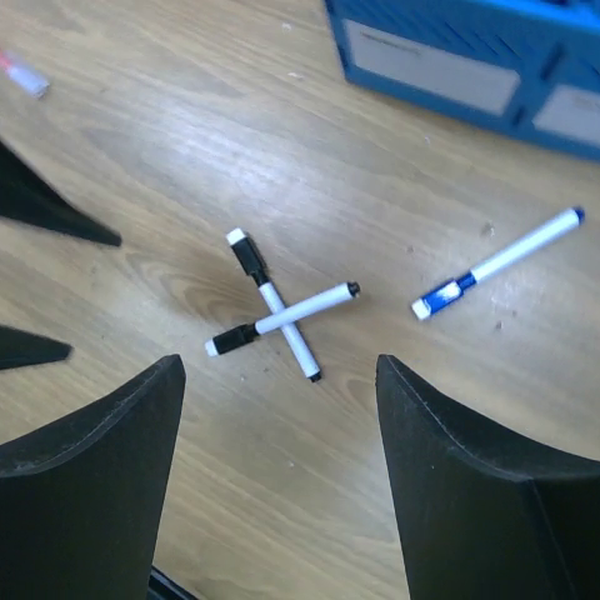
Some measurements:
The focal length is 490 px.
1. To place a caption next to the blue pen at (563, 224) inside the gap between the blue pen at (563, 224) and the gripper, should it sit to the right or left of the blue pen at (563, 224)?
left
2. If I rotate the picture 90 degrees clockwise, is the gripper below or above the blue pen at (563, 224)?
above
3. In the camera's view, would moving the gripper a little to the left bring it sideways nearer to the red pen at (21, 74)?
yes
